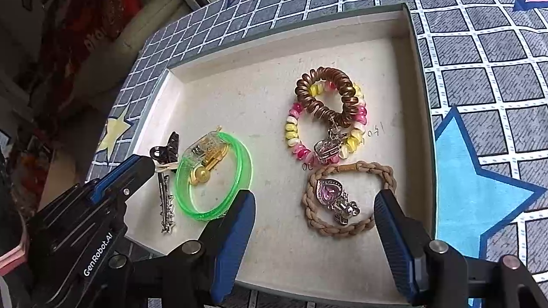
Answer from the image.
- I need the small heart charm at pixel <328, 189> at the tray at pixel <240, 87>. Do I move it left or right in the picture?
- left
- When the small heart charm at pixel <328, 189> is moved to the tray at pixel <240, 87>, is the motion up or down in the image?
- up
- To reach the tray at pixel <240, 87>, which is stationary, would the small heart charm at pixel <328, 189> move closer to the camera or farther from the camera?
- farther
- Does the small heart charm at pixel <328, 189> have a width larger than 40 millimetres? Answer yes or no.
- no
